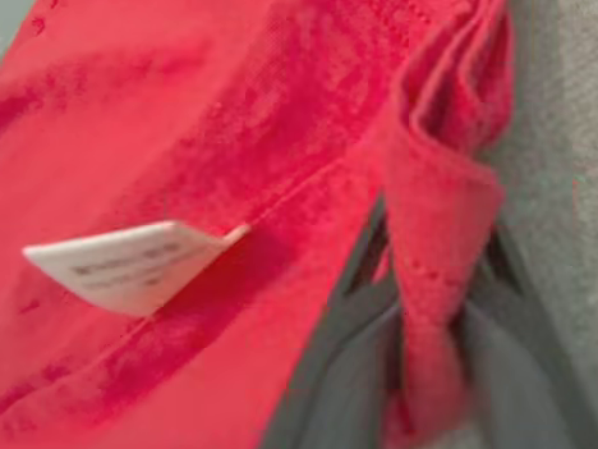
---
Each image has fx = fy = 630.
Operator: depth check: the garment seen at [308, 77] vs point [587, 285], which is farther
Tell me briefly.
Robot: The garment seen at [308, 77], I'd say.
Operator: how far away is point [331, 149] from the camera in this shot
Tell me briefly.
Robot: Roughly 4.9 inches.
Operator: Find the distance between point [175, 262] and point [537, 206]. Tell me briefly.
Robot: Around 2.6 inches.
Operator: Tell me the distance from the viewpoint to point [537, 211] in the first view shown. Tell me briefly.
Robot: Maybe 3.8 inches.
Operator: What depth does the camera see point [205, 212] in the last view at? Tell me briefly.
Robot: Close to 5.4 inches.
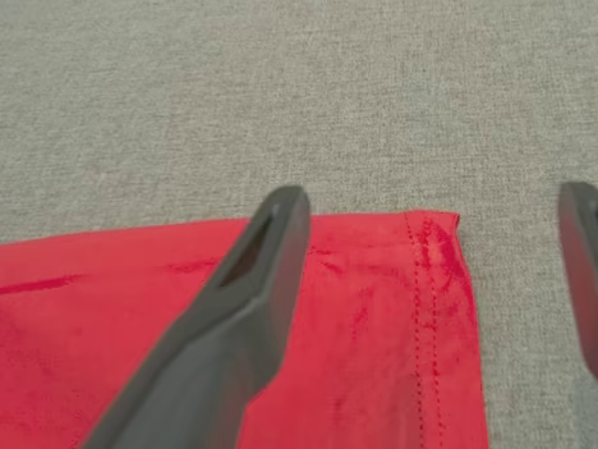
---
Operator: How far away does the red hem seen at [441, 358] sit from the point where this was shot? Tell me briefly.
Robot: 6.9 inches.
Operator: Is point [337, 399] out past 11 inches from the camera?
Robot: No.
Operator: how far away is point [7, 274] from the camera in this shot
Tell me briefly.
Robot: Somewhere near 8.9 inches.
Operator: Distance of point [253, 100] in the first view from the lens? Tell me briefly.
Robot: Roughly 5.1 inches from the viewpoint.
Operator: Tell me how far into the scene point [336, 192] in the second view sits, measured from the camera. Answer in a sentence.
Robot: Its depth is about 8.5 inches.
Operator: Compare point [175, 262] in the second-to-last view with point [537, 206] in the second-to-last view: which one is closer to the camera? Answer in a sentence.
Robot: I'd say point [537, 206] in the second-to-last view.
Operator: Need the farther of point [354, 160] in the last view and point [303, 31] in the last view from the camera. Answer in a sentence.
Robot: Point [303, 31] in the last view lies farther out.
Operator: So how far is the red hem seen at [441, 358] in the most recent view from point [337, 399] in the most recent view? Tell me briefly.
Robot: Best guess: 1.2 inches.
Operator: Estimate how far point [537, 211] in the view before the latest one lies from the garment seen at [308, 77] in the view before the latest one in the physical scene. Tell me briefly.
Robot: Around 2.1 inches.
